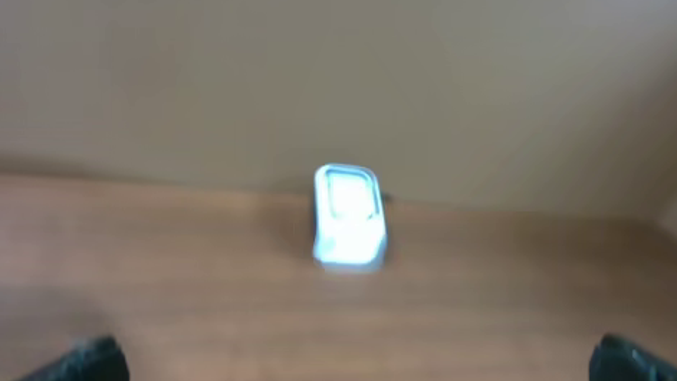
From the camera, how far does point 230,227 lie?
664 millimetres

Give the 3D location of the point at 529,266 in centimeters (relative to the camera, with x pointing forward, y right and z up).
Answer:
(76.1, 31.9, -12.7)

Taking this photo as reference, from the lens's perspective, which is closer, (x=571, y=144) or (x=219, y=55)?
(x=219, y=55)

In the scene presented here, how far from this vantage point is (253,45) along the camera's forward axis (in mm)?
601

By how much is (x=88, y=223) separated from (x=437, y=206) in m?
0.553

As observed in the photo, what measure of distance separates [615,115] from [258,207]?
63.2 centimetres

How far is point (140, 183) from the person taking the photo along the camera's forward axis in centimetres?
69.4

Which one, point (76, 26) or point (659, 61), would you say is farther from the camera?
point (659, 61)

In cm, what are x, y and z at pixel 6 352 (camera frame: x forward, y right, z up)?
(45.0, -31.3, -15.4)

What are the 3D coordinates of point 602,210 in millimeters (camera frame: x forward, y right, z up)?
(942, 552, -42)

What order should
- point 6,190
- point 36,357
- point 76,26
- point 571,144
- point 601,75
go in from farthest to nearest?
point 571,144 > point 601,75 > point 6,190 > point 76,26 > point 36,357

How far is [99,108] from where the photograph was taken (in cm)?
61.4

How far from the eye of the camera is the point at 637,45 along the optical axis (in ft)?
2.328

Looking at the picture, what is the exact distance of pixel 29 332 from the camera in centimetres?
47.1

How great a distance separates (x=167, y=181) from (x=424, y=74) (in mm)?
409

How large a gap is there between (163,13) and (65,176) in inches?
10.92

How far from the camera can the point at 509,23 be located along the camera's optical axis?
0.648 meters

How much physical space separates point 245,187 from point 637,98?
0.680m

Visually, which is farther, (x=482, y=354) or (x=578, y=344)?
(x=578, y=344)

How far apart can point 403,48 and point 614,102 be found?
40.6 centimetres

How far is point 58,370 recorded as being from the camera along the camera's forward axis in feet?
0.257

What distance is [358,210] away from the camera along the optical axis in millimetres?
651

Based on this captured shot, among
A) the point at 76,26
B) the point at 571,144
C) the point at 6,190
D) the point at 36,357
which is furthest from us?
the point at 571,144
